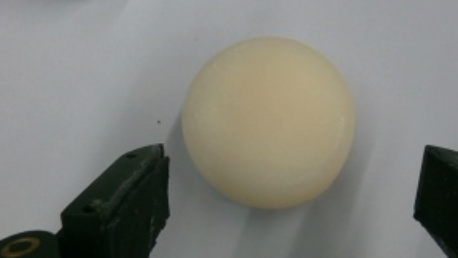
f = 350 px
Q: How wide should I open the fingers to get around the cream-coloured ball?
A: 62 mm
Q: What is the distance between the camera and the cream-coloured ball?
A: 121 mm
